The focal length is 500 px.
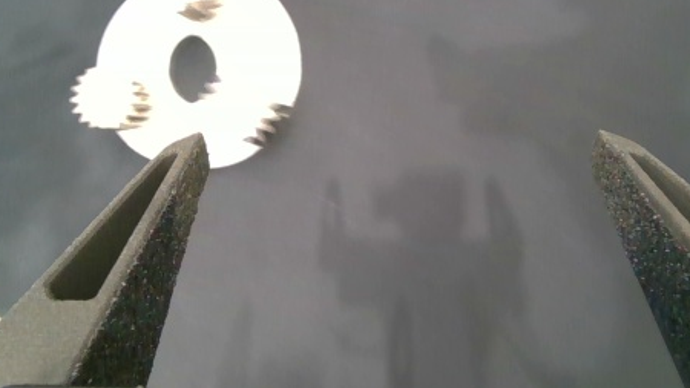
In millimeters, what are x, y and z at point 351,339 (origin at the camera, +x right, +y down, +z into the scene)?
(5, 98, 341)

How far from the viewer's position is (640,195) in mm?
103

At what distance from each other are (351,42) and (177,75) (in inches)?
4.95

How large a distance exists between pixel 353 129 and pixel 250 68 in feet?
0.266

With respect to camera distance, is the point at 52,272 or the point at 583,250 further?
the point at 583,250

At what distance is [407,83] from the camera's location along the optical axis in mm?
322

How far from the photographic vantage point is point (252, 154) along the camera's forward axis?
340mm

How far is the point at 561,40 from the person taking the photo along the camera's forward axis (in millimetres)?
304

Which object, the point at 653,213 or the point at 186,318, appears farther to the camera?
the point at 186,318

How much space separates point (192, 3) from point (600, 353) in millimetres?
348

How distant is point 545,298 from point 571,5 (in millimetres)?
185

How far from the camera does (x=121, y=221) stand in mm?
97

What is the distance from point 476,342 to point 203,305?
0.621 ft

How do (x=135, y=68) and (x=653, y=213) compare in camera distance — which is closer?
(x=653, y=213)

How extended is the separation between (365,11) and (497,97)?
0.338ft

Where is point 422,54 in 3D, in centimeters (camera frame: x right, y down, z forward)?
(5.0, -9.1, 31.9)

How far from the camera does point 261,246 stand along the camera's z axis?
34.8 cm

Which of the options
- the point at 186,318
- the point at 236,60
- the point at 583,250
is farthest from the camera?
the point at 186,318

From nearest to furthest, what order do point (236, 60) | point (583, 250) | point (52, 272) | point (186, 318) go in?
point (52, 272) < point (583, 250) < point (236, 60) < point (186, 318)

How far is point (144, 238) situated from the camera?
0.298ft

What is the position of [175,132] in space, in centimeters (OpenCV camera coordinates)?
(-11.7, -4.3, 34.5)

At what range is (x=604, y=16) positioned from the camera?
0.981ft

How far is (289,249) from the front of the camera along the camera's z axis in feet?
1.131
